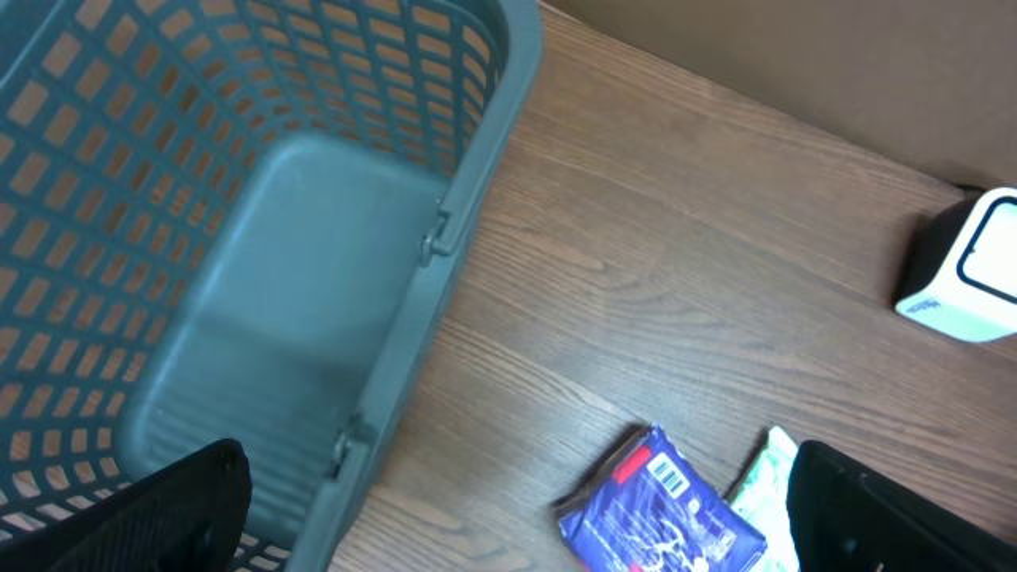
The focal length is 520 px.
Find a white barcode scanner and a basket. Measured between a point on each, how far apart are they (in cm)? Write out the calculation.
White barcode scanner: pixel (958, 286), depth ≈ 46.5 cm
Basket: pixel (251, 143), depth ≈ 50.1 cm
Offset across the image ≈ 67.6 cm
Depth offset = 50.1 − 46.5 = 3.6 cm
Distance = √(offset across the image² + depth offset²) = √(67.6² + 3.6²) = 67.7 cm
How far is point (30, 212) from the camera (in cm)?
31.4
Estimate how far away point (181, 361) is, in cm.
48.5
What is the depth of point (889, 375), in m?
0.508
